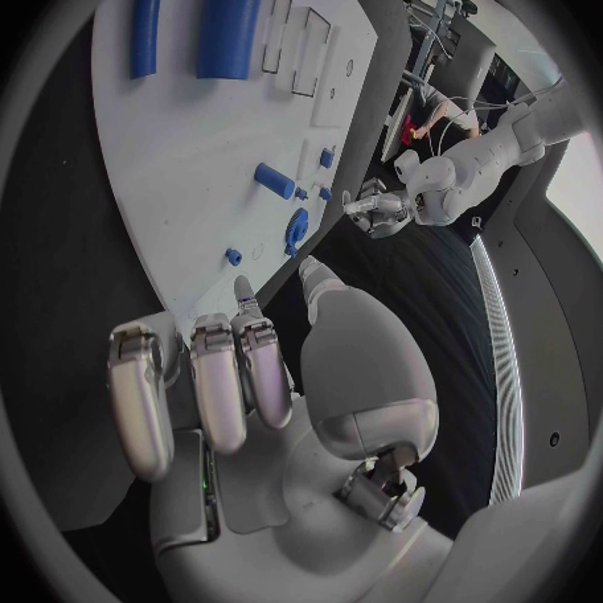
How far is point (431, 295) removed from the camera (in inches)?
40.66

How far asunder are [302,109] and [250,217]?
0.122 metres

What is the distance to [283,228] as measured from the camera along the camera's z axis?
288mm

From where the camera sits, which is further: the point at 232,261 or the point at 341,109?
the point at 341,109

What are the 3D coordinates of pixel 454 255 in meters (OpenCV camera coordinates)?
(1.814, -0.422, 1.617)

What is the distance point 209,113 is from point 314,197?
271mm

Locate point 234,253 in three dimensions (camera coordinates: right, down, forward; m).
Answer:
(-0.067, -0.039, 0.169)

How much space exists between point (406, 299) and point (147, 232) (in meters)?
1.117

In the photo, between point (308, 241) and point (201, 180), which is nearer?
point (201, 180)

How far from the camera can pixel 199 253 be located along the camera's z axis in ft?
0.452

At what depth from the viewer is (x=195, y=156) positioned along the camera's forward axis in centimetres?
9.3

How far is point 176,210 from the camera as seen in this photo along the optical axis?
0.326 feet

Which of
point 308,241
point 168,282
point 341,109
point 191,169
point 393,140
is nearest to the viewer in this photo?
point 191,169

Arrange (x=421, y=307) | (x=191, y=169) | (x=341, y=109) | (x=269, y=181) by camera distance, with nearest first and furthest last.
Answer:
1. (x=191, y=169)
2. (x=269, y=181)
3. (x=341, y=109)
4. (x=421, y=307)

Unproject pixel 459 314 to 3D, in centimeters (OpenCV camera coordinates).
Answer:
(119.0, 8.4, 102.3)

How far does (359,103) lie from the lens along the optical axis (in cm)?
27.1

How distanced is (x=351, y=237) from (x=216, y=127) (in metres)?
1.114

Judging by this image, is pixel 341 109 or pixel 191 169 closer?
pixel 191 169

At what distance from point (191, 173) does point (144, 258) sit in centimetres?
5.7

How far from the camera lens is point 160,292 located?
11.7cm

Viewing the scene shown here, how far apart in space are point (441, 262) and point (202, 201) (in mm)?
1880

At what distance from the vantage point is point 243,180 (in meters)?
0.142

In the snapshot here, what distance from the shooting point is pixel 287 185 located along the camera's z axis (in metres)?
0.141
